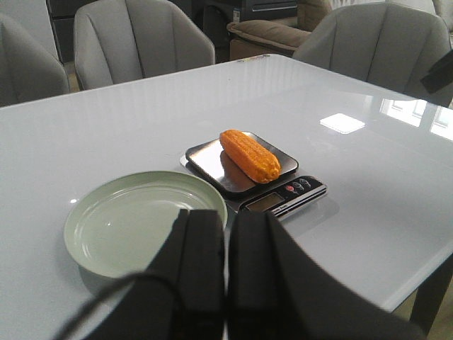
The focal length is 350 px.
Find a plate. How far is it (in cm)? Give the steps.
Location: (118, 226)
Endpoints: (71, 254), (207, 182)
Span in pixels = √((207 − 71)² + (254 − 182)²) = 154 px
True span ≈ 19.4 cm
Distance = focal length × true span ÷ span in pixels = 350 × 19.4 ÷ 154 = 44.1 cm
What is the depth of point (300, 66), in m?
1.067
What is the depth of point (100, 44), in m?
1.124
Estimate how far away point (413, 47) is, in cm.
105.5
